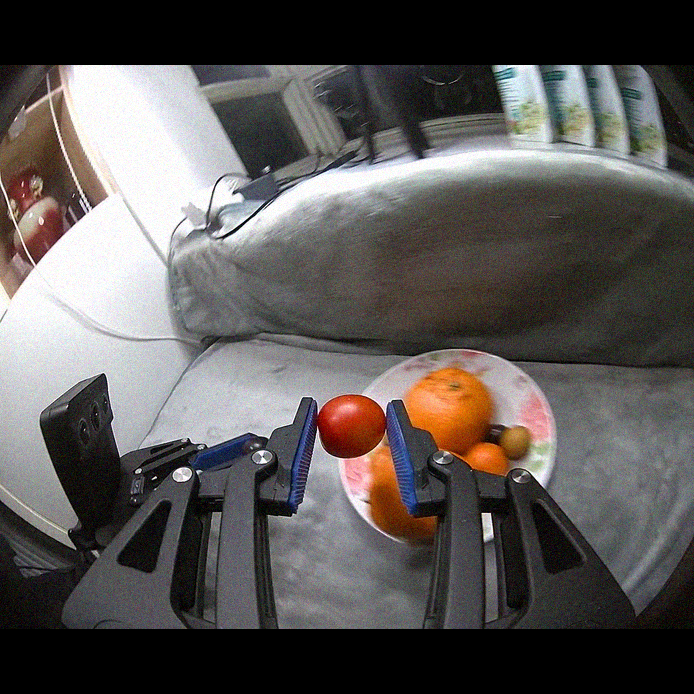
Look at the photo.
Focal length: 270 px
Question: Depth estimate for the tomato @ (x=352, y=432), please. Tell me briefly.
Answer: Roughly 11.9 cm from the viewpoint.

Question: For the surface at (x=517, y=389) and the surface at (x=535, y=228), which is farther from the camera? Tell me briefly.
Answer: The surface at (x=517, y=389).

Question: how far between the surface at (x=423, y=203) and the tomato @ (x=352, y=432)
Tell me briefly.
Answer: 15.8 cm

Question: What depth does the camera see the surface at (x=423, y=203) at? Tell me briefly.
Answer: Around 16.8 cm.

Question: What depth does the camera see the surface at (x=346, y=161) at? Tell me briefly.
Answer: I'd say 33.1 cm.

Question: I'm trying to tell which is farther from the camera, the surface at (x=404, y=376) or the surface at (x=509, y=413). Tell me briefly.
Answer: I think the surface at (x=404, y=376).

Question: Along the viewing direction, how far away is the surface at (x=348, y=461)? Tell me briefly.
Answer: Somewhere near 21.1 cm.

